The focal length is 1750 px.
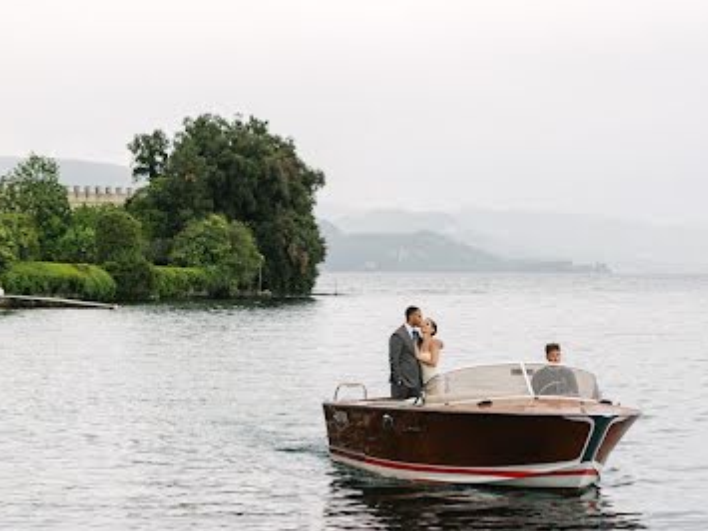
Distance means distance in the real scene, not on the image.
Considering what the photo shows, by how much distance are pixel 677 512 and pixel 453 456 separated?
3.73 metres

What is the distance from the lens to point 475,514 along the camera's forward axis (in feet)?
84.6

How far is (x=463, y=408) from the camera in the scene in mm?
27714

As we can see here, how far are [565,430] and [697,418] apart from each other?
1861 cm

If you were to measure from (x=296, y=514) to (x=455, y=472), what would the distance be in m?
3.33

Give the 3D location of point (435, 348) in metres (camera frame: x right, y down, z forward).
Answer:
(1.43, 1.44, 30.51)

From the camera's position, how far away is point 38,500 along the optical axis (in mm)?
27559

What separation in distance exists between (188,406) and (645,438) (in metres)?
13.7

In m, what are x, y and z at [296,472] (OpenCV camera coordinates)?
(-1.04, 3.73, 31.94)

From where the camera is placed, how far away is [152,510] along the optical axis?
26602 mm

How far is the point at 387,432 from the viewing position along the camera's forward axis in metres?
29.3

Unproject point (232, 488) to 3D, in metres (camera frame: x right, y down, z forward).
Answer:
(-2.03, 3.71, 29.50)

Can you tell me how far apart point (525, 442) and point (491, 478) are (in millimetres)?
1093

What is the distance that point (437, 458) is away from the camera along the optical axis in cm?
2855

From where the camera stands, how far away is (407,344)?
2939cm

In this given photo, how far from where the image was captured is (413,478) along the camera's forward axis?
2916cm

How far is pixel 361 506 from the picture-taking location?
26908mm
